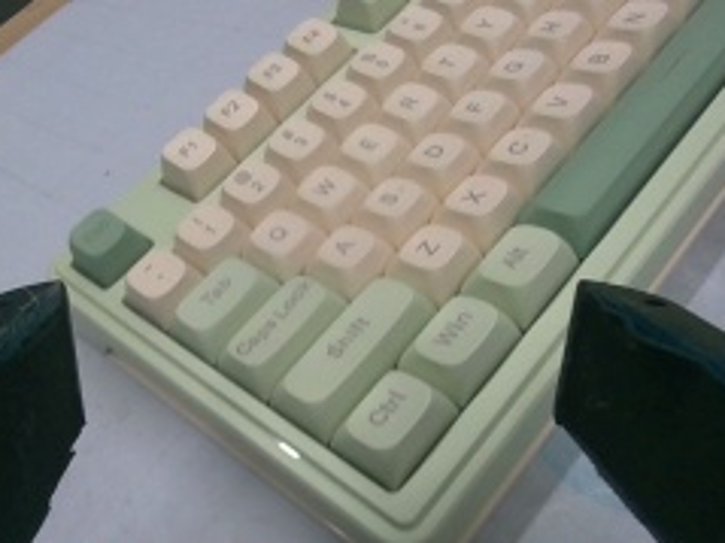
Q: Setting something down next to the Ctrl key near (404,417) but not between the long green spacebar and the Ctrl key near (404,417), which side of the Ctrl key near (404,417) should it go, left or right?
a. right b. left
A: b.
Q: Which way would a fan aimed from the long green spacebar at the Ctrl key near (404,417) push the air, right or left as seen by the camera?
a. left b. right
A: a.
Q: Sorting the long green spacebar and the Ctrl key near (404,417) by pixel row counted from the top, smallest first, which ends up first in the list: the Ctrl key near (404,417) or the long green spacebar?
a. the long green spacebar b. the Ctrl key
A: a.
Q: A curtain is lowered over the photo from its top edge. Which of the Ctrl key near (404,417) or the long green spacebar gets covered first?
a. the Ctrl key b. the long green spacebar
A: b.
